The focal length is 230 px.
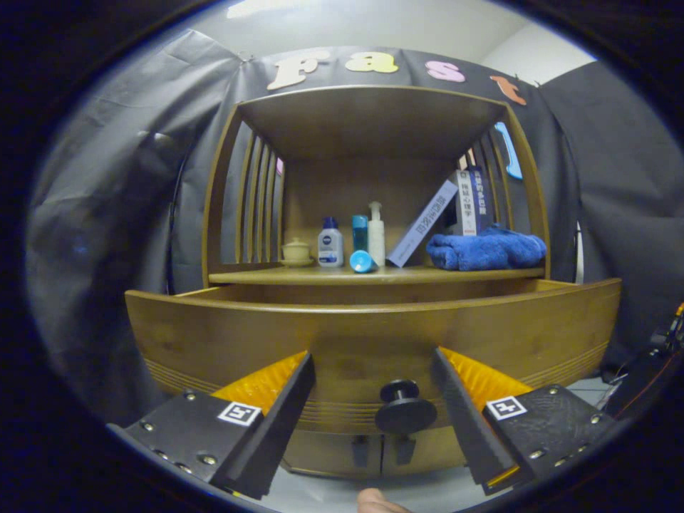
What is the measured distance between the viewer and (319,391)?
14.6 centimetres

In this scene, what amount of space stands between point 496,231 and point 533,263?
14.1 cm

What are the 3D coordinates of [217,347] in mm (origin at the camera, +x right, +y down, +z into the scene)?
(-103, 81, 156)

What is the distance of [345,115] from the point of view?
1.392 feet

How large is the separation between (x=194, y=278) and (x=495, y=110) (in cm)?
94.5

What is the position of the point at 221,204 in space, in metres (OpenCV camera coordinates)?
(-0.217, -0.107, 0.367)

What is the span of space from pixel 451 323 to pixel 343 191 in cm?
59.6

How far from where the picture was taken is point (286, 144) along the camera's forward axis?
0.554 meters

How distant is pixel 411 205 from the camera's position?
0.646m

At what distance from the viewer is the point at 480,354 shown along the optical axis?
13.5 centimetres

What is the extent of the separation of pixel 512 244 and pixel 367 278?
0.705 ft

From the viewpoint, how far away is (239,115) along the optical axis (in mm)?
368

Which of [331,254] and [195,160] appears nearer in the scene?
[331,254]

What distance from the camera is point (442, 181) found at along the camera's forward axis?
63.8cm

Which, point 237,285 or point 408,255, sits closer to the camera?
point 237,285

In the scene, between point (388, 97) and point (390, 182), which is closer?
point (388, 97)

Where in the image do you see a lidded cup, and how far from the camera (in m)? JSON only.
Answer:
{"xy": [296, 251], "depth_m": 0.568}

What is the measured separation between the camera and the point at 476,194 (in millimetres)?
451
